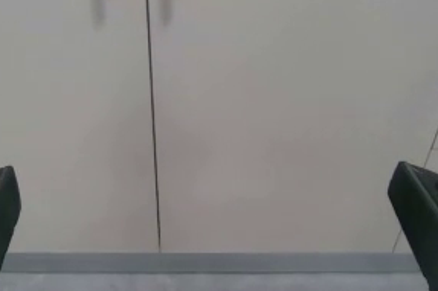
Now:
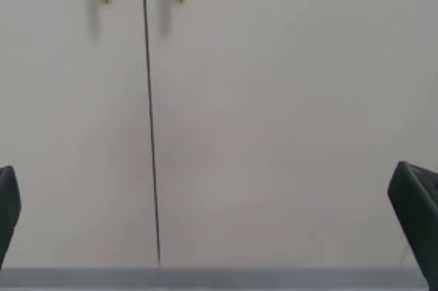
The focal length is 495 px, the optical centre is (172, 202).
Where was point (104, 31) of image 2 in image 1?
[107, 19]
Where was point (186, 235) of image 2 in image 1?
[186, 220]
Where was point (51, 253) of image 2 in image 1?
[54, 238]
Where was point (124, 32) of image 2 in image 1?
[126, 21]
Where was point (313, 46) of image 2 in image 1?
[308, 34]
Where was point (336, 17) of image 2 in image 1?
[329, 6]
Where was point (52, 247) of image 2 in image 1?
[56, 232]
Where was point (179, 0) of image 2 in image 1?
out of view
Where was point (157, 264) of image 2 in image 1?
[158, 249]
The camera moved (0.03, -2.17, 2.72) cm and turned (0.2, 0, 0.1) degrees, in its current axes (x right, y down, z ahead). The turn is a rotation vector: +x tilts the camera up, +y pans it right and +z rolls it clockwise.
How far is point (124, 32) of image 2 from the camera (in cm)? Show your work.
Match in image 1: (126, 21)
Lens distortion: small
Corrected for the turn = (126, 21) rotated by (-0.2, 0, -0.1) degrees = (126, 23)
Parallax in y = 23 - 32 = -9 px, too small to triangulate
Depth by eye ≈ 60.2 cm
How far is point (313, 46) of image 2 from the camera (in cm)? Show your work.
Match in image 1: (308, 34)
Lens distortion: small
Corrected for the turn = (308, 34) rotated by (-0.2, 0, -0.1) degrees = (308, 36)
Parallax in y = 36 - 46 = -10 px
Pixels from centre = 36 - 202 = -166 px
Depth = (focal length * move down - pixels from centre * move ahead) / parallax = (495 * (-2.17) - (-166) * 2.72) / (-10) = (-1074.15 - (-451.52)) / (-10) = -622.63 / (-10) = 62.3 cm
